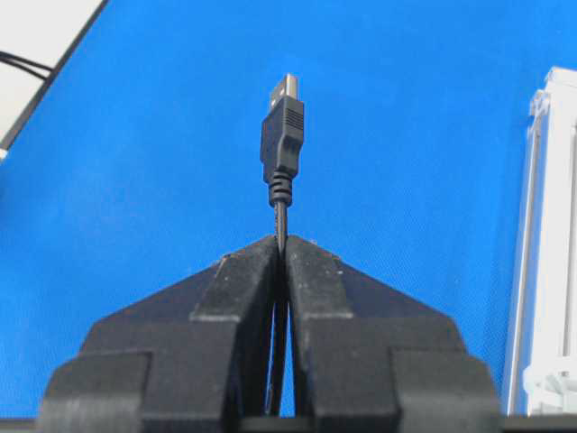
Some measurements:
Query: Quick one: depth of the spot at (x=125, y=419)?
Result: It's about 3.1 inches away.
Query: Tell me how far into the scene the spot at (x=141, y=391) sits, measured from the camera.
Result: Around 3.1 inches.
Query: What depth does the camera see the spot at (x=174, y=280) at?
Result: It's about 10.5 inches away.
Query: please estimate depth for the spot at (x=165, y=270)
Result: 10.6 inches or so.
